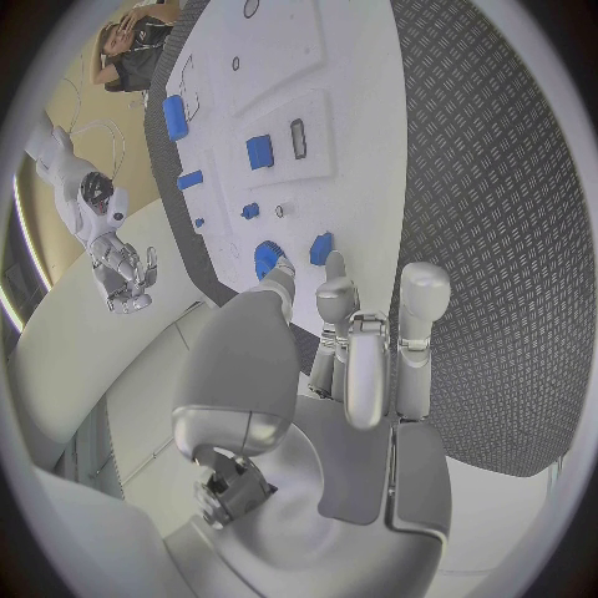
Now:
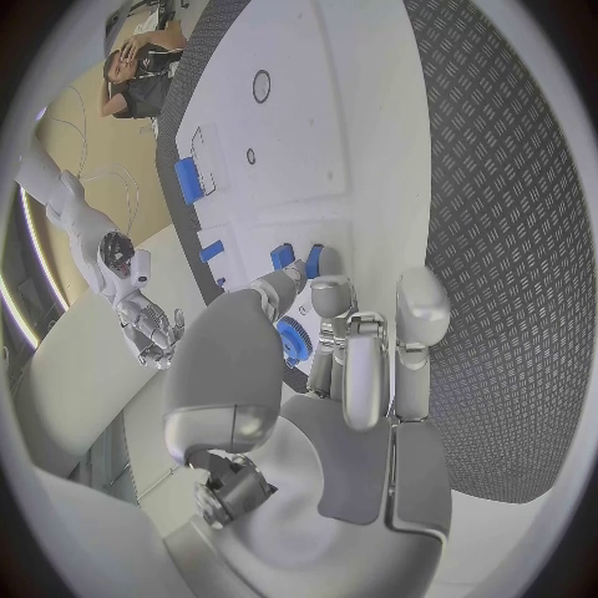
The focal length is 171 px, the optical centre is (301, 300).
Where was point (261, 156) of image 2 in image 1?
[245, 62]
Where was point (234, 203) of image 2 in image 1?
[216, 121]
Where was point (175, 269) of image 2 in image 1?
[159, 245]
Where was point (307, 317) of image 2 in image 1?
[284, 231]
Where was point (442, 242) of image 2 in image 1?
[424, 98]
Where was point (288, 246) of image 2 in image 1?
[265, 136]
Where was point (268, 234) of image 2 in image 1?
[246, 138]
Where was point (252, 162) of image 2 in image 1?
[236, 69]
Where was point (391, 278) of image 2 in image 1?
[374, 140]
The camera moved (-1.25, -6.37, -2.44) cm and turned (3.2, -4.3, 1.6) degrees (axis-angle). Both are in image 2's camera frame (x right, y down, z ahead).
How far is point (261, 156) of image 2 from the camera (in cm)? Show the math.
In image 1: (245, 62)
Lens distortion: too large to triangulate
Estimated depth ≈ 12.3 cm
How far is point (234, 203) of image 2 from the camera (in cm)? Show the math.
In image 1: (216, 121)
Lens distortion: too large to triangulate
Estimated depth ≈ 18.3 cm
